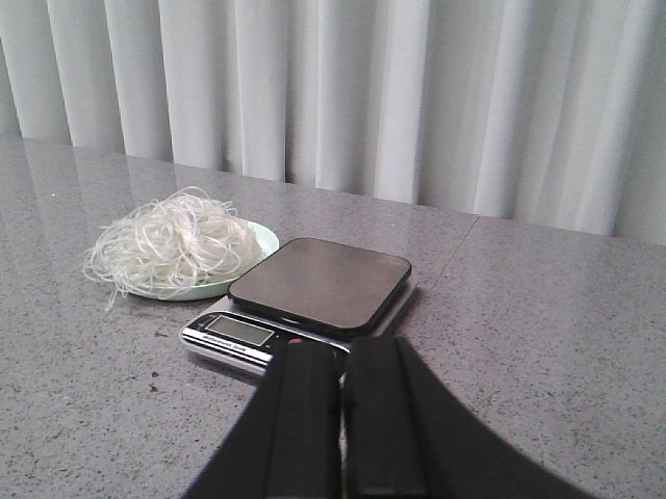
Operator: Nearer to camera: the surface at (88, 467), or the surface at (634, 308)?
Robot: surface at (88, 467)
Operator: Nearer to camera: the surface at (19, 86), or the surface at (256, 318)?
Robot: surface at (256, 318)
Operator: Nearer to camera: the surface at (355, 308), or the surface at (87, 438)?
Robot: surface at (87, 438)
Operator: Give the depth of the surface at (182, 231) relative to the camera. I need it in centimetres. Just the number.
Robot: 50.7
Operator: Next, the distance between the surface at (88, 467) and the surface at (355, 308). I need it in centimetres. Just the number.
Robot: 22.0
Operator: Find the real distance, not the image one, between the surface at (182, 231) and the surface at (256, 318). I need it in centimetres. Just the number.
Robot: 13.1
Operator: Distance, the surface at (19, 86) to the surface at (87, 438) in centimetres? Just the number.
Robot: 97.9
